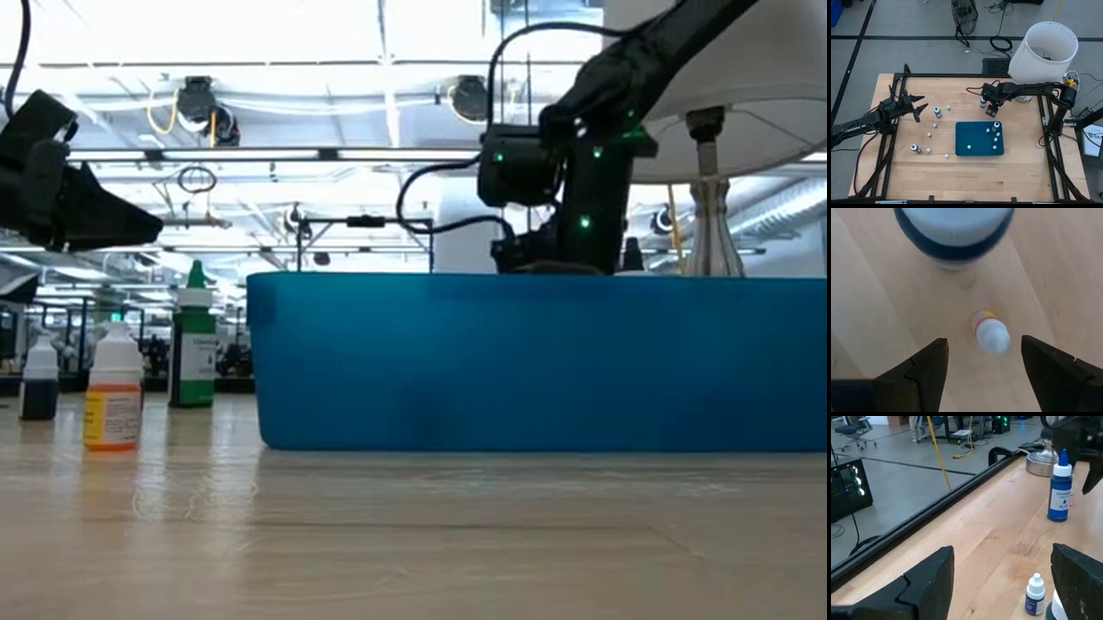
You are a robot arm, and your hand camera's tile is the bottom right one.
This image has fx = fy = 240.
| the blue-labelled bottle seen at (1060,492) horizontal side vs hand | right |
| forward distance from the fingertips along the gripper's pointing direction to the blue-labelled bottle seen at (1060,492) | 27.5 cm |
